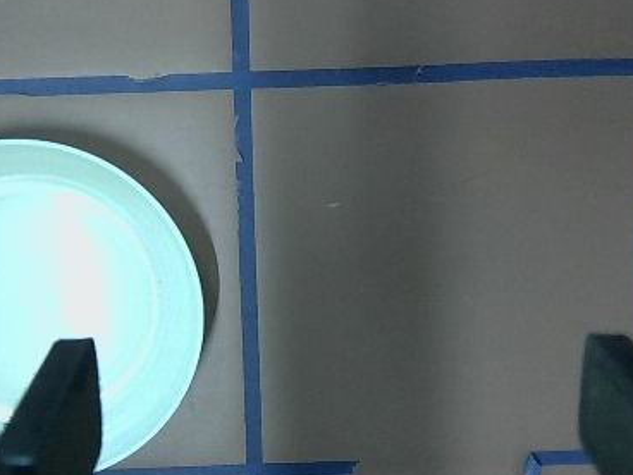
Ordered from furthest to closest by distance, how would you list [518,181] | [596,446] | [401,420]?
1. [401,420]
2. [518,181]
3. [596,446]

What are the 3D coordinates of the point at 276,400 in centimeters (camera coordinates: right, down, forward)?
(-2.5, 9.7, 49.3)

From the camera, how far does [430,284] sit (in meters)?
0.48

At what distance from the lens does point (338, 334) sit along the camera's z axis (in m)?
0.48

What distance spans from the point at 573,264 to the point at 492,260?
48 mm

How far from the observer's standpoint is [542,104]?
1.504ft

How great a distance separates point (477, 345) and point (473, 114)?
0.14 meters

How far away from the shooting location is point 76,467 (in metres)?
0.13

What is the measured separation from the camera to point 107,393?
0.48 m

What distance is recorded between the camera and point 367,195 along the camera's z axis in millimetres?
465

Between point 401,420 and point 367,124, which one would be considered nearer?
point 367,124

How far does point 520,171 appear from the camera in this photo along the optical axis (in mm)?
467

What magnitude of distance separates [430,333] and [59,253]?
0.22 meters

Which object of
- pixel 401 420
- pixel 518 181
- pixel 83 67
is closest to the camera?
pixel 83 67

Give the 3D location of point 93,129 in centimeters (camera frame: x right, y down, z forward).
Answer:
(-12.5, -6.0, 44.5)

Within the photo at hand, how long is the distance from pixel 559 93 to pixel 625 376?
351 millimetres

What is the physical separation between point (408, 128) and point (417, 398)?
0.538 feet

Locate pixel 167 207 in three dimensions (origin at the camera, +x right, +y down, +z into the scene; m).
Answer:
(-0.085, -0.017, 0.458)

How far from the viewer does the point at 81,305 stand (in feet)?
1.52

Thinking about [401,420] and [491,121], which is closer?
[491,121]

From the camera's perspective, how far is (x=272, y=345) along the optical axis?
484mm

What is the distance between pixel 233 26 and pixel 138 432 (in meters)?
0.24

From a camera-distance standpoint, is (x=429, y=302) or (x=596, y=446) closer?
(x=596, y=446)
